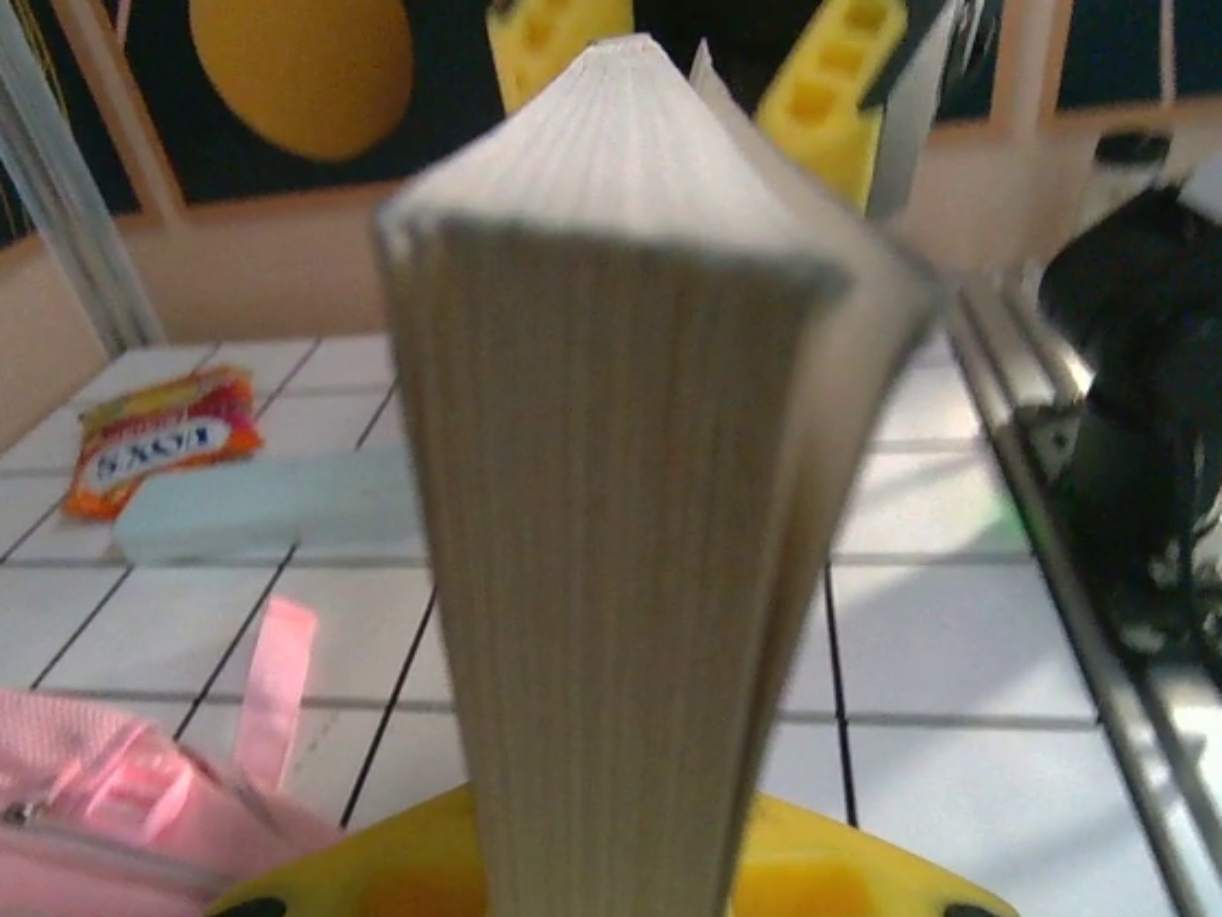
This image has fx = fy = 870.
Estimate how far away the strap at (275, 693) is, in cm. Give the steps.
Actual size ≈ 2.4 cm
Edge pixels: (247, 688), (299, 699)
Size in the image = √((299 − 247)² + (699 − 688)²) = 53 px
Depth = focal length × actual size ÷ size in the image = 870 × 2.4 ÷ 53 = 39.4 cm
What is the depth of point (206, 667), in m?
0.436
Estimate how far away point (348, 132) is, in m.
0.699
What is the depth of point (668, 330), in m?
0.040
